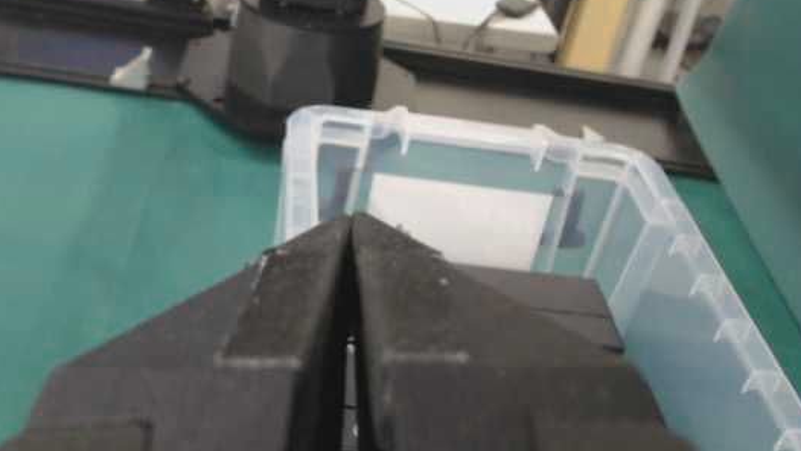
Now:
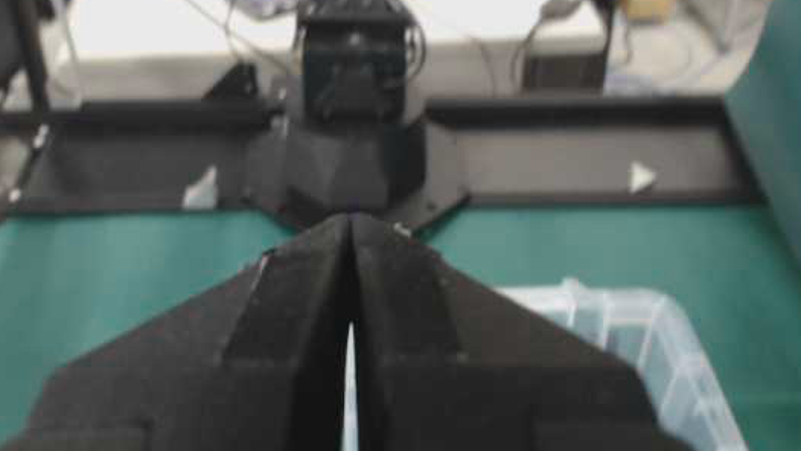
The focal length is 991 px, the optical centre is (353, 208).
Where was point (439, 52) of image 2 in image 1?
[393, 22]
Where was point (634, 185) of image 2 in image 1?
hidden
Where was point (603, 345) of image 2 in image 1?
[568, 201]
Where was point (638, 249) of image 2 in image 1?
hidden
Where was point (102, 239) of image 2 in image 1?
[17, 98]
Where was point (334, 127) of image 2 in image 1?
[288, 18]
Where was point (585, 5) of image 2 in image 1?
[540, 10]
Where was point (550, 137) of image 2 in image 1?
[502, 94]
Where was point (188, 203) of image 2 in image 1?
[116, 80]
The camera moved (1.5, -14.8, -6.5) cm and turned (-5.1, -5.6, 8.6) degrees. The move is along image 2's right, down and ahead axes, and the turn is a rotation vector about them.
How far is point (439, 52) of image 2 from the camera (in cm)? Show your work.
Same point in image 1: (393, 22)
Lens distortion: small
With the camera's turn undone = (393, 22) rotated by (5.1, 5.6, -8.6) degrees = (456, -84)
Disparity in y = -84 − 52 = -136 px
Pixels from centre = -84 − 208 = -292 px
Depth = (focal length × move down − pixels from centre × move ahead) / disparity = (991 × (-14.8) − (-292) × (-6.5)) / (-136) = (-14666.8 − 1898) / (-136) = -16564.8 / (-136) = 121.8 cm
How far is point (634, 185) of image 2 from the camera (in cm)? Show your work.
Same point in image 1: hidden, so can't triangulate
Depth ≈ 91.7 cm
